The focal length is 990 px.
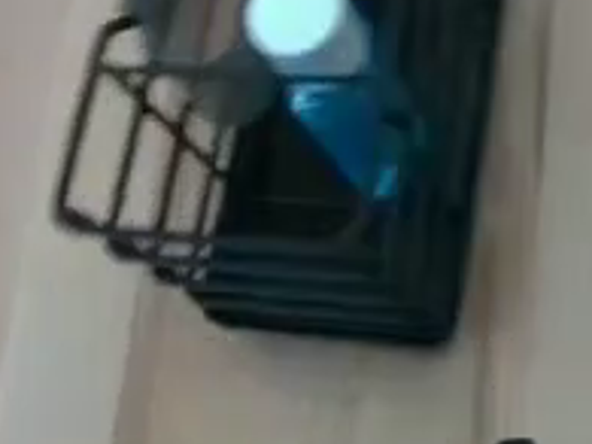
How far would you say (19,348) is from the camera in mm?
362

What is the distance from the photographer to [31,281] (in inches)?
14.65

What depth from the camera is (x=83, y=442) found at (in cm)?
33.9

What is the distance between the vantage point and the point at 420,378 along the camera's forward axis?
312mm

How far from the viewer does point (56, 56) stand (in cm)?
40.8

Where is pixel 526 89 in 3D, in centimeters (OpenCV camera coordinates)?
(8.1, -4.6, 34.1)

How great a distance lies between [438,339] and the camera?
31.1cm

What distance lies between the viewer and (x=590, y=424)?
0.944ft

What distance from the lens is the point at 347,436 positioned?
1.019 feet

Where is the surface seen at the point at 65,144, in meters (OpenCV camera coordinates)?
(-0.081, -0.027, 0.391)

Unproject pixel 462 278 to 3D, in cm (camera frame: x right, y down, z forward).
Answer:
(5.5, 1.8, 31.6)

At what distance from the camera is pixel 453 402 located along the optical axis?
305 millimetres
